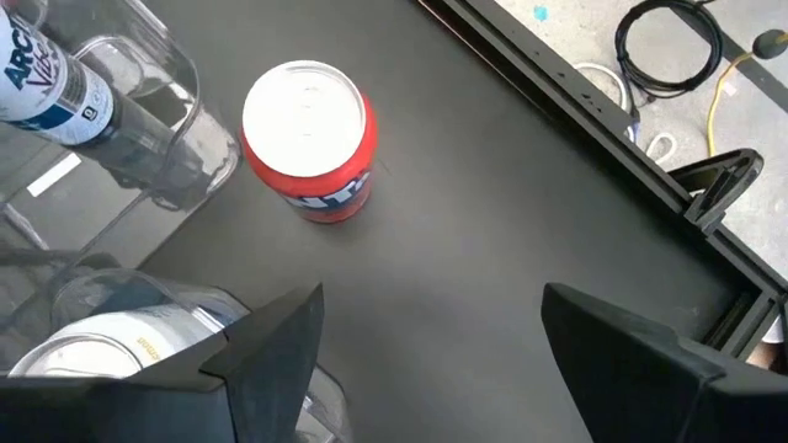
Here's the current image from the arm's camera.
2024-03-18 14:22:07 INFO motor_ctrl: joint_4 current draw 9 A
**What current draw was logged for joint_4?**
The logged current draw for joint_4 was 9 A.

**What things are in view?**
Cans, a bottle, clear bins, cables, gripper fingers, dark surface

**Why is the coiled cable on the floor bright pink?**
The coiled cable is black, not bright pink.

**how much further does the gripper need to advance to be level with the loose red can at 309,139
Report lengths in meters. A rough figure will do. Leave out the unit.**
0.09

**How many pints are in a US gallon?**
There are 8 US pints in a US gallon.

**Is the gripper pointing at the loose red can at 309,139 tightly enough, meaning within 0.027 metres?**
No

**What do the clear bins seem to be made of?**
Transparent plastic

